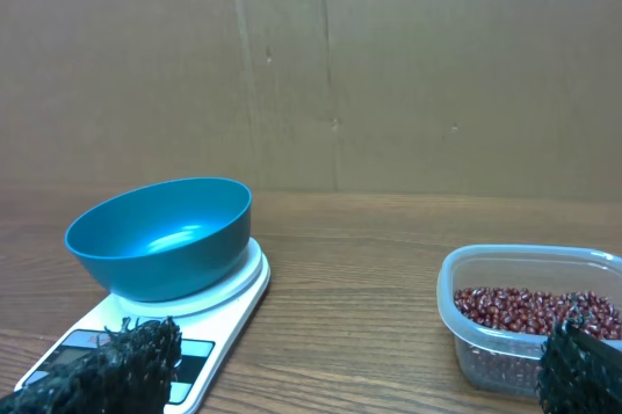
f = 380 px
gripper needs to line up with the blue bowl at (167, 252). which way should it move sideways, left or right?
Left.
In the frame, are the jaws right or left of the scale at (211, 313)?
Right.
